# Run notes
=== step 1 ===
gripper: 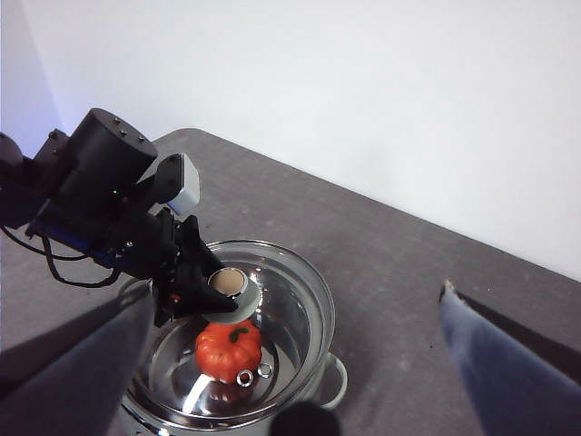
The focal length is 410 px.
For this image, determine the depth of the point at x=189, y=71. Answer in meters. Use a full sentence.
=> From the viewpoint of this photo, the point at x=189, y=71 is 1.014 metres away.
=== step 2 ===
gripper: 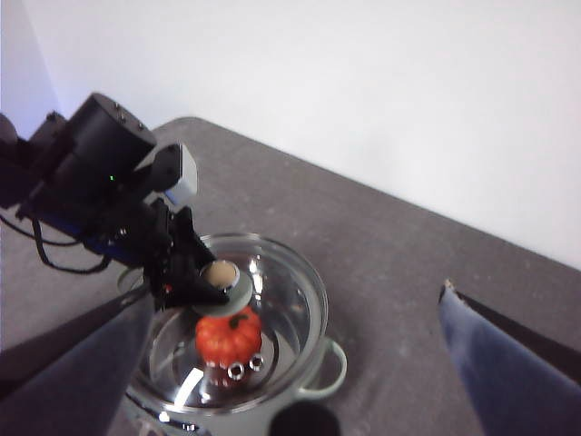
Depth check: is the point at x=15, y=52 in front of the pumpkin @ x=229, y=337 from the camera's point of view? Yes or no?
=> No
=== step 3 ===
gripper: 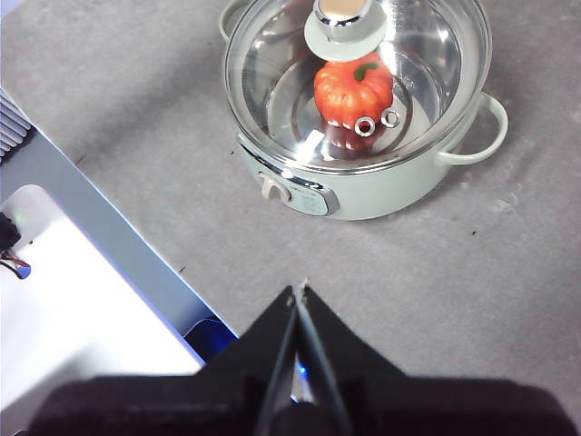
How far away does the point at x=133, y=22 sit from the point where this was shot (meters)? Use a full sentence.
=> The range from the camera to the point at x=133, y=22 is 0.628 metres.
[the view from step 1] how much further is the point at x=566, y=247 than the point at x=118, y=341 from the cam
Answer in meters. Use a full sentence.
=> The additional distance from the camera to the point at x=566, y=247, beyond the point at x=118, y=341, is 0.620 metres.
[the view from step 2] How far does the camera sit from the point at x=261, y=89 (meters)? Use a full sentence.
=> Relative to the camera, the point at x=261, y=89 sits at a depth of 0.936 metres.
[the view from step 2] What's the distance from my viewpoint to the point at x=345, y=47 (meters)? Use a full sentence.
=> The distance from the camera to the point at x=345, y=47 is 0.768 metres.
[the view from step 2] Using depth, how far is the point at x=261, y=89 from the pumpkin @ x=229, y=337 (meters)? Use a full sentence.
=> Measured in 3D, the distance from the point at x=261, y=89 to the pumpkin @ x=229, y=337 is 0.623 metres.
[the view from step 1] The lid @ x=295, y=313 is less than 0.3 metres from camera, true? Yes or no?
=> No
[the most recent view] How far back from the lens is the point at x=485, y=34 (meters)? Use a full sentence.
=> The z-distance from the camera to the point at x=485, y=34 is 0.359 metres.
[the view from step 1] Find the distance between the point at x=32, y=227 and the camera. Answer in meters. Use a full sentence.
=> Seen from the camera, the point at x=32, y=227 lies at a depth of 0.324 metres.
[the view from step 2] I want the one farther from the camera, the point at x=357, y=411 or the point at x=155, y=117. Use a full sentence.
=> Of the point at x=357, y=411 and the point at x=155, y=117, the more distant from the viewpoint is the point at x=155, y=117.
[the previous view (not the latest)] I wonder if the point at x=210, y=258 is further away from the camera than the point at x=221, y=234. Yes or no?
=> No
